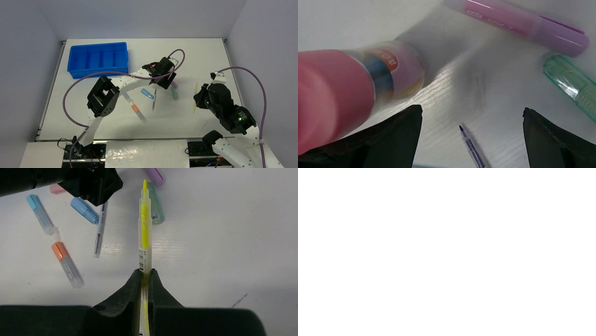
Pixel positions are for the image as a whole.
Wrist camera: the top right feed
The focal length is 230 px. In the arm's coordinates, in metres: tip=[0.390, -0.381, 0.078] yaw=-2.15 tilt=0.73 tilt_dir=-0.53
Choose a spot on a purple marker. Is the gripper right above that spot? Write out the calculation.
Purple marker: at (515, 18)
Spot straight below the gripper: (476, 96)
Offset right in the image ≈ 0.030 m
Offset up in the image ≈ 0.064 m
Image right, in the arm's axes = (cos(yaw), sin(yaw)) = (cos(-2.15), sin(-2.15)) = (-0.547, -0.837)
Image up, in the arm's axes = (-sin(yaw), cos(yaw)) = (0.837, -0.547)
Move = offset right · image right + offset up · image up = 0.030 · (-0.547, -0.837) + 0.064 · (0.837, -0.547) = (0.037, -0.060) m
Target = tip + move = (0.390, -0.381) + (0.037, -0.060) = (0.427, -0.441) m
Distance to move = √(0.037² + (-0.060)²) = 0.070 m
Lined up (within 0.02 m)? 0.070 ≥ 0.02, so no
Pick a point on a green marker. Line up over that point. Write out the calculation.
Green marker: at (586, 93)
Spot straight below the gripper: (476, 96)
Offset right in the image ≈ 0.091 m
Offset up in the image ≈ 0.006 m
Image right, in the arm's axes = (cos(yaw), sin(yaw)) = (cos(-2.15), sin(-2.15)) = (-0.547, -0.837)
Image up, in the arm's axes = (-sin(yaw), cos(yaw)) = (0.837, -0.547)
Move = offset right · image right + offset up · image up = 0.091 · (-0.547, -0.837) + 0.006 · (0.837, -0.547) = (-0.045, -0.079) m
Target = tip + move = (0.390, -0.381) + (-0.045, -0.079) = (0.345, -0.460) m
Distance to move = √((-0.045)² + (-0.079)²) = 0.091 m
Lined up before moving (within 0.02 m)? 0.091 ≥ 0.02, so no
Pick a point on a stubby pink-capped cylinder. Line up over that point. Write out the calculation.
Stubby pink-capped cylinder: at (348, 91)
Spot straight below the gripper: (476, 96)
Offset right in the image ≈ -0.049 m
Offset up in the image ≈ 0.022 m
Image right, in the arm's axes = (cos(yaw), sin(yaw)) = (cos(-2.15), sin(-2.15)) = (-0.547, -0.837)
Image up, in the arm's axes = (-sin(yaw), cos(yaw)) = (0.837, -0.547)
Move = offset right · image right + offset up · image up = -0.049 · (-0.547, -0.837) + 0.022 · (0.837, -0.547) = (0.045, 0.029) m
Target = tip + move = (0.390, -0.381) + (0.045, 0.029) = (0.435, -0.352) m
Distance to move = √(0.045² + 0.029²) = 0.054 m
Lined up before moving (within 0.02 m)? 0.054 ≥ 0.02, so no
